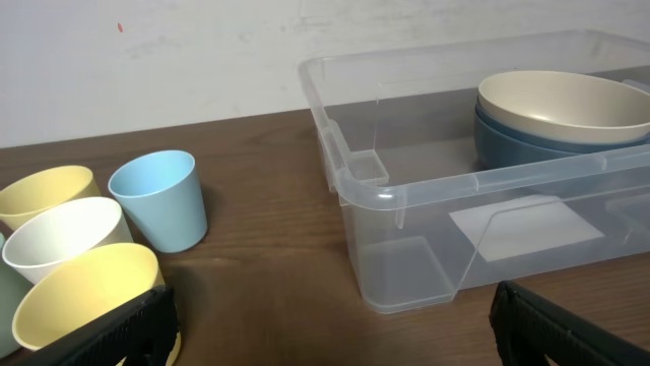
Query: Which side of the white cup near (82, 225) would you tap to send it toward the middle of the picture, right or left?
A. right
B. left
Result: B. left
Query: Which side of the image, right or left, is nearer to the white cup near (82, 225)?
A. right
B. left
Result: B. left
